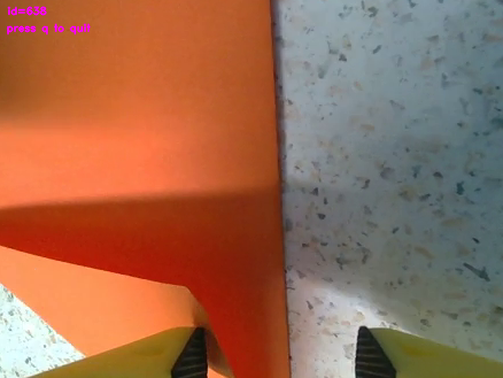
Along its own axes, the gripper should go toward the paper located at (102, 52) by 2in to the left and 2in up.
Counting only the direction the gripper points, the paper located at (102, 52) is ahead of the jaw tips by 2in.
